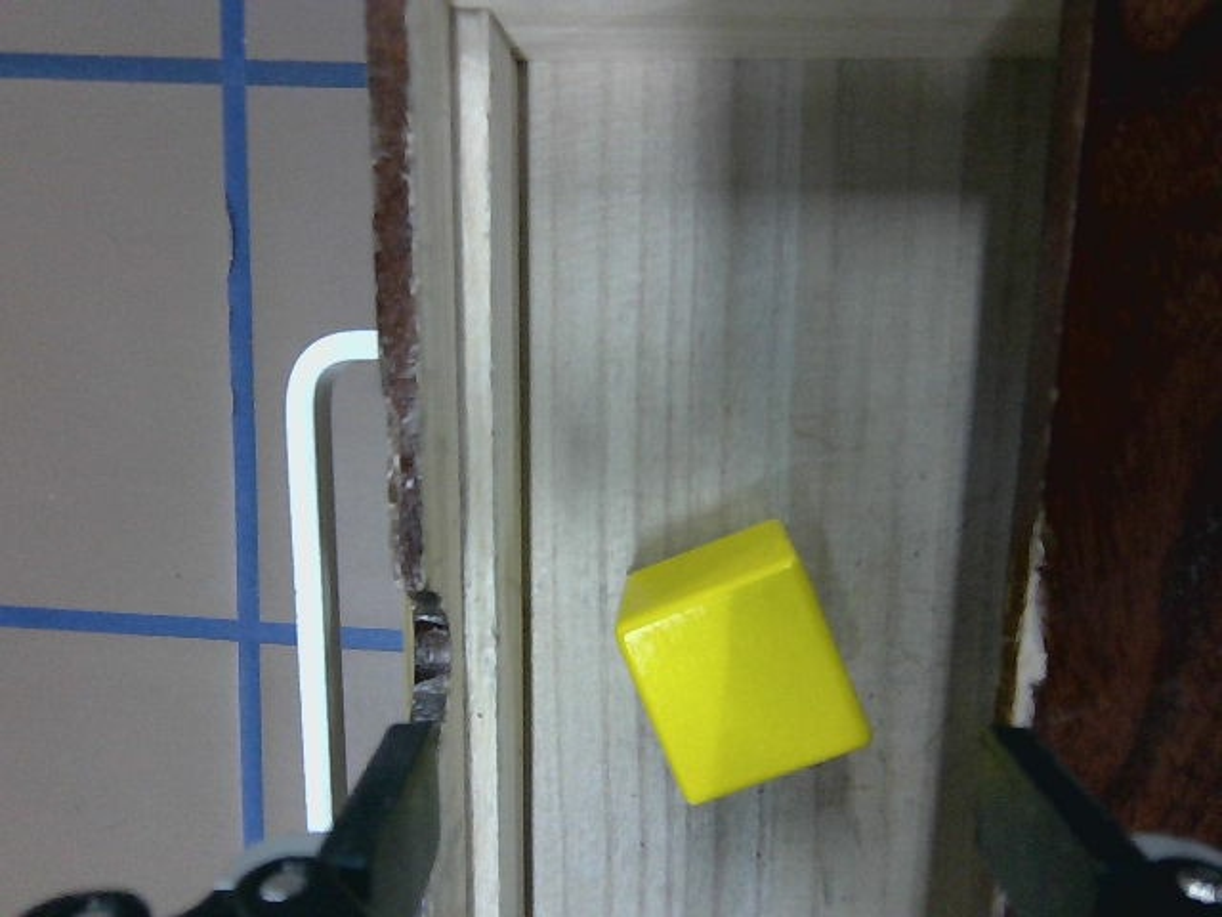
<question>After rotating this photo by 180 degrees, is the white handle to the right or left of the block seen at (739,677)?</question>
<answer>right</answer>
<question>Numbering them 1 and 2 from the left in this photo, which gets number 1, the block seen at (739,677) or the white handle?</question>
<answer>the white handle</answer>
